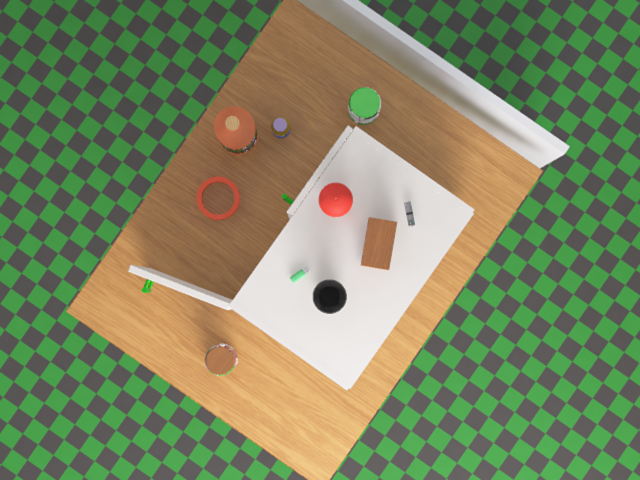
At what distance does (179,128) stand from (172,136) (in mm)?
30

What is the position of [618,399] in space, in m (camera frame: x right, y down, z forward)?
(0.838, 0.448, 4.980)

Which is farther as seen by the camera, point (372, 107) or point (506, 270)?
point (506, 270)

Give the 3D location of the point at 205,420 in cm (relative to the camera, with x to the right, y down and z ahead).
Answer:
(-32.1, 50.6, 497.7)

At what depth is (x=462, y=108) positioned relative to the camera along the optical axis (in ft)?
14.180

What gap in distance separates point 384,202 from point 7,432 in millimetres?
1783

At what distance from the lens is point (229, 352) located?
155.76 inches

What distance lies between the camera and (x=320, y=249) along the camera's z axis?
3637 millimetres

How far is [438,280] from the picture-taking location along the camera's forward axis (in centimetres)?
407.6

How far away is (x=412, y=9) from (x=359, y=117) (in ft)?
3.736

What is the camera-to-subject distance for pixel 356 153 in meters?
3.644

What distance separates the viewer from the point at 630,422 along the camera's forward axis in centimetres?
497.8

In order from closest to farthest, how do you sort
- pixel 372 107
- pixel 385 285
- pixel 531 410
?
pixel 385 285
pixel 372 107
pixel 531 410

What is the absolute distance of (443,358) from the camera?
4.983m

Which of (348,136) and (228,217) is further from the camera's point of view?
(228,217)

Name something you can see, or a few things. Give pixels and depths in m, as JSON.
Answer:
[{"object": "bottle", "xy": [236, 130], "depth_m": 3.800}, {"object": "cup", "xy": [329, 296], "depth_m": 3.630}]

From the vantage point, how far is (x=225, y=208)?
408.1 cm

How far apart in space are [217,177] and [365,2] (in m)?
1.151
